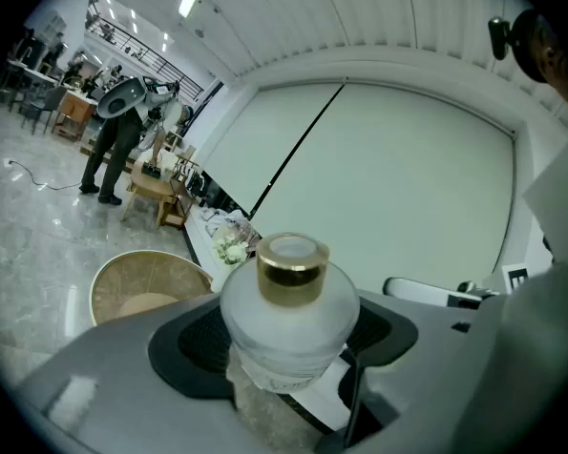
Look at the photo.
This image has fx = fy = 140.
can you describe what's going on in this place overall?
it's a bright indoor space with a shiny tiled floor and big pale blinds along one side. someone in dark trousers is standing by a small wooden table on the left, with more desks and chairs further back. up close, the gripper fills the bottom of the view.
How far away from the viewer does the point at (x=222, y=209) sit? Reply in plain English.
200.5 centimetres or so.
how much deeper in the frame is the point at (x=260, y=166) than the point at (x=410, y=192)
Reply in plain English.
I'd say 74.7 centimetres.
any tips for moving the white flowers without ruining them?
hold them gently from low down and keep the gripper away from the petals so they don't get crushed.
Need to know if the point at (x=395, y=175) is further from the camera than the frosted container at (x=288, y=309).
yes
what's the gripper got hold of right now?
a frosted bottle with a gold cap
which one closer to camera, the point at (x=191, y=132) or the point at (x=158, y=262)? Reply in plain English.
The point at (x=158, y=262) is closest.
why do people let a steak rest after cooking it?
resting lets the juices settle back into the meat so less runs out when you cut it.
